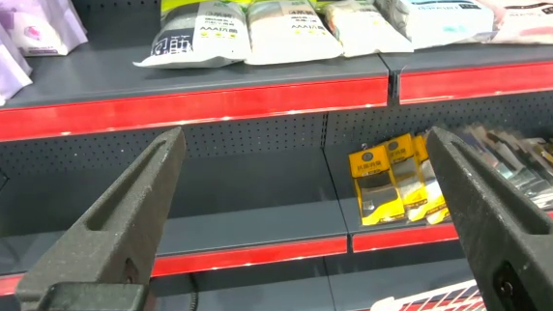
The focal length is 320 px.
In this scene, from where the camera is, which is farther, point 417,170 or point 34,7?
point 417,170

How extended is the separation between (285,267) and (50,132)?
32.44 inches

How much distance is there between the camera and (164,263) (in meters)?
0.72

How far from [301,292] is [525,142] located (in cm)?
77.0

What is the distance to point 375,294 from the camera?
39.11 inches

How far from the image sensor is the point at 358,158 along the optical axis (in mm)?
843

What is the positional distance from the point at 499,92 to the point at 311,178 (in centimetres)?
47.6

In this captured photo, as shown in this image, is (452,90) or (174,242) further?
(174,242)

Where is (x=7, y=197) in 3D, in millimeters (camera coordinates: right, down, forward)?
(-703, 109, 829)

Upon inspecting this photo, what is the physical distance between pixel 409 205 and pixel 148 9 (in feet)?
2.25

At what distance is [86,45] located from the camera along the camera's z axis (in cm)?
50.3

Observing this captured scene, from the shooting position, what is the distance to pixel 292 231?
2.394ft

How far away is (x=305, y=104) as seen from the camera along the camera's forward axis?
0.41 metres

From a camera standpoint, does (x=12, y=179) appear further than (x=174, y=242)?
Yes

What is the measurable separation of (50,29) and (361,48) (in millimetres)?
441

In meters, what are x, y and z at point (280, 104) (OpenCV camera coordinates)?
(0.005, -0.065, 0.410)

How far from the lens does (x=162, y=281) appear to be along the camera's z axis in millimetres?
1024

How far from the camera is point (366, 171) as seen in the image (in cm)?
82.0

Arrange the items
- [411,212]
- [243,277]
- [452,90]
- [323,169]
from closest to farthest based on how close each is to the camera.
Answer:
[452,90] → [411,212] → [323,169] → [243,277]

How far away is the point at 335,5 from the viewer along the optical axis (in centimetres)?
51.6

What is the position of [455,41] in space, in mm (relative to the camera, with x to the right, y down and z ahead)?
(249, -159, 435)

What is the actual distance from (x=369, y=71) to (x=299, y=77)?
0.09 meters

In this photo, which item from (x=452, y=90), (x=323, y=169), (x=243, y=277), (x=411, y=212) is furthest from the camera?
(x=243, y=277)
